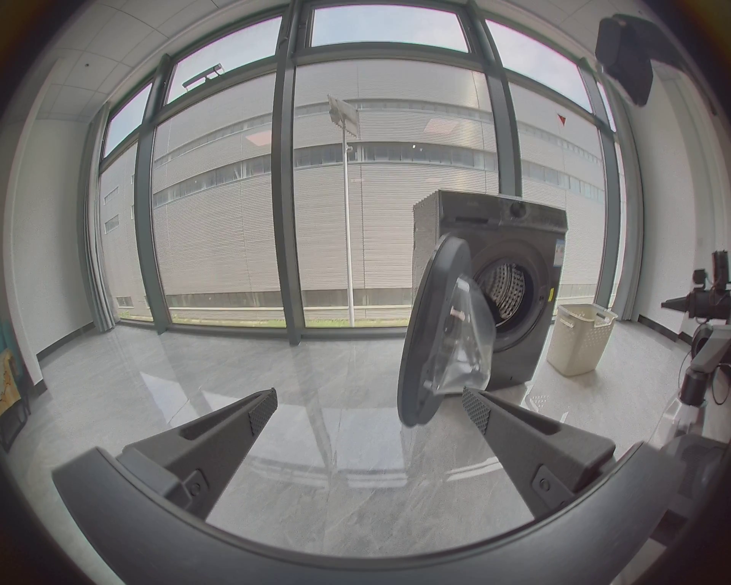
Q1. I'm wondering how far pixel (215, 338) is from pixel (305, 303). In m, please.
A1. 0.84

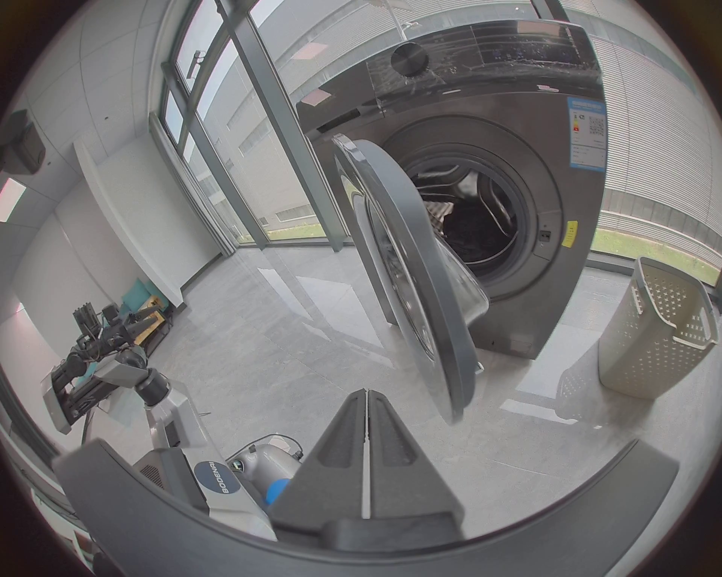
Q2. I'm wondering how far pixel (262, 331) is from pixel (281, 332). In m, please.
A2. 0.17

